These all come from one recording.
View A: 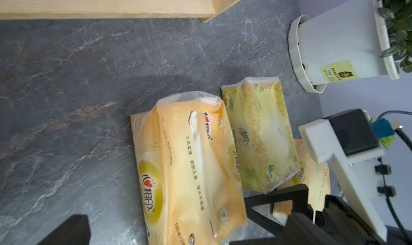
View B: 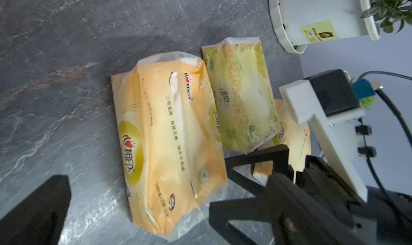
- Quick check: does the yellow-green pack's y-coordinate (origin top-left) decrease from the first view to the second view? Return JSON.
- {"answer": "yes"}
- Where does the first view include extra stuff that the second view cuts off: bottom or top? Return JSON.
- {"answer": "top"}
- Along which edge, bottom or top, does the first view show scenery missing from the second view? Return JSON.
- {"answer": "top"}
